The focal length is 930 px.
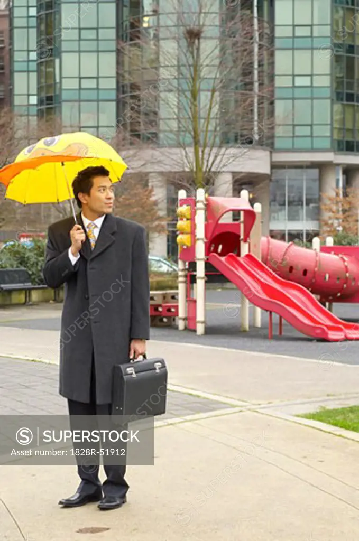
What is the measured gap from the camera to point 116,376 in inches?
206

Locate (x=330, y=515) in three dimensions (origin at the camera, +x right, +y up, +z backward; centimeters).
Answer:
(83, -135, -511)

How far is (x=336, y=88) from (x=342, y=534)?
179 ft

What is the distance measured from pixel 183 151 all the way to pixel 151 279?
579 inches

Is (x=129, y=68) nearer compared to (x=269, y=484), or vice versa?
(x=269, y=484)

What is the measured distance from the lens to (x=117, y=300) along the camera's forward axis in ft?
17.6

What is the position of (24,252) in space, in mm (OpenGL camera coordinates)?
(-4390, 500, -26344)

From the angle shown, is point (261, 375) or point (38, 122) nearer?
point (261, 375)

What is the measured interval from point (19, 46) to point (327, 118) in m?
24.6

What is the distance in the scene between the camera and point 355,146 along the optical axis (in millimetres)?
59250

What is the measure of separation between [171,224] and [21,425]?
4722 centimetres

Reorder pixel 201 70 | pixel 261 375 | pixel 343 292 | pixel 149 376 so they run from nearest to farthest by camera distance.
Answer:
pixel 149 376
pixel 261 375
pixel 343 292
pixel 201 70

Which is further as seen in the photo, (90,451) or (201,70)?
(201,70)

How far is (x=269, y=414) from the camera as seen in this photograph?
27.1 feet

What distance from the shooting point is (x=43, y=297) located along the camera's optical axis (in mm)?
26125

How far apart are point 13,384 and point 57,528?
521 cm

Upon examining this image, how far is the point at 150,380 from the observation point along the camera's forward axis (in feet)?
17.1

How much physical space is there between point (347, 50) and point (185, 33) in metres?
28.2

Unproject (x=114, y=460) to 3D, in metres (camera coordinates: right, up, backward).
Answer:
(-0.37, -1.08, -5.28)

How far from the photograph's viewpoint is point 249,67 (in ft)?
122

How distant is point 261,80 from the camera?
48.6 m

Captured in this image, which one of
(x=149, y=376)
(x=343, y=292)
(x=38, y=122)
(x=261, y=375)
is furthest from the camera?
(x=38, y=122)

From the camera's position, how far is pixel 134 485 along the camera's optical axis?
5801 mm
